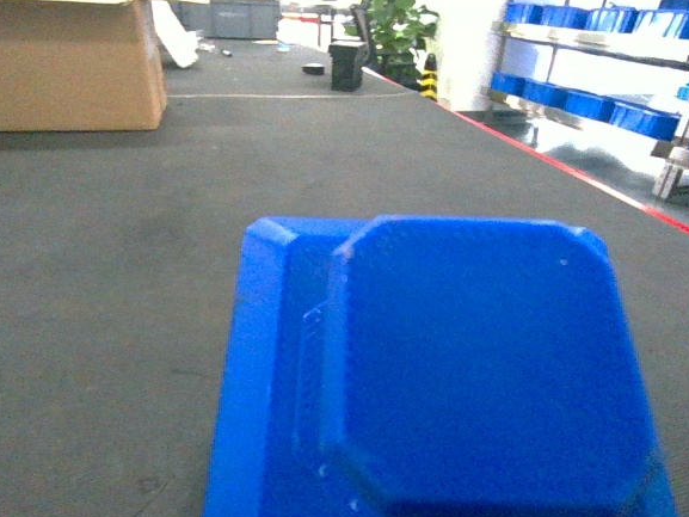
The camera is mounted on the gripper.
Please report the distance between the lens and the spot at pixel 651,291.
0.542 m

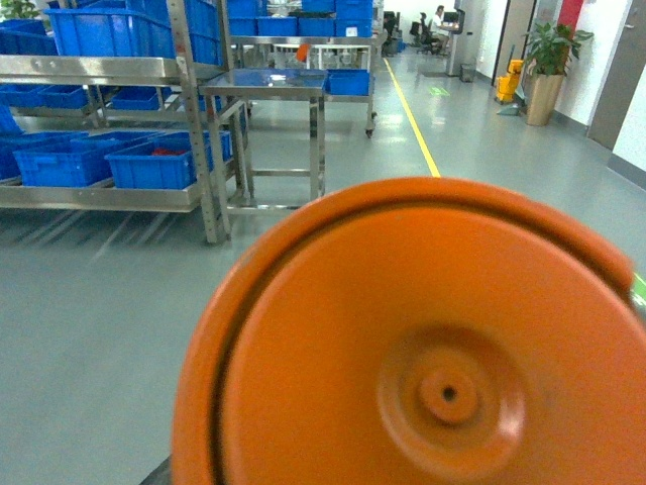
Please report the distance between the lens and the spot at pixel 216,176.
2.022 m

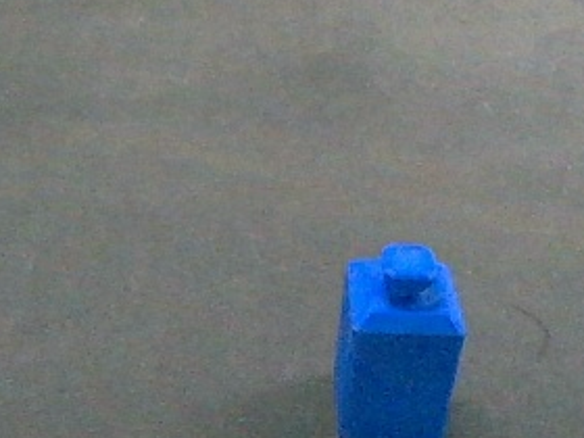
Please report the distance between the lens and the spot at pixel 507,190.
0.567 m

